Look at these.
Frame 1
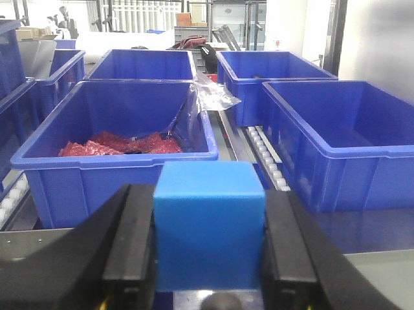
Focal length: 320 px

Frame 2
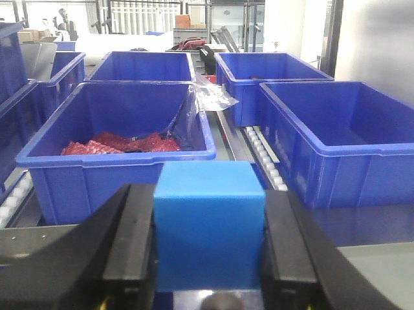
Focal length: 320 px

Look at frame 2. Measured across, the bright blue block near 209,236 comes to 3.2cm.
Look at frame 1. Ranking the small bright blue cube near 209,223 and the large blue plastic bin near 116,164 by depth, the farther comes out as the large blue plastic bin.
